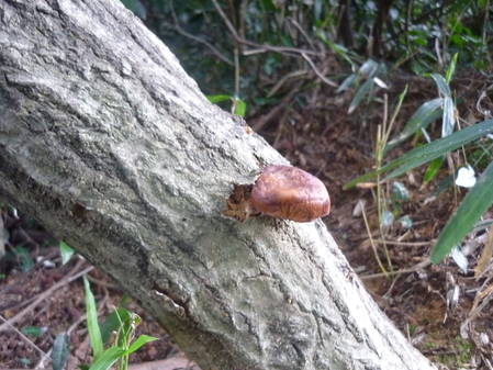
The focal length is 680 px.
To grasp the bamboo leaf at <419, 121>, what opening width is needed?
2.2 cm
Looking at this photo, what's the depth of the thin branch at <318, 71>?
119.1 cm
Please estimate the real-world length of the mushroom cap at <290, 194>, taking its longest visible dimension.
6.9 cm
the thin branch at <318, 71>, width
0.8 cm
Give me a length estimate for the green leaf at <92, 321>.
8.3 cm
Depth-wise, the twig at <399, 271> or the mushroom cap at <290, 194>: which comes first?
the mushroom cap
Range to the green leaf at <92, 321>?
69.4 cm
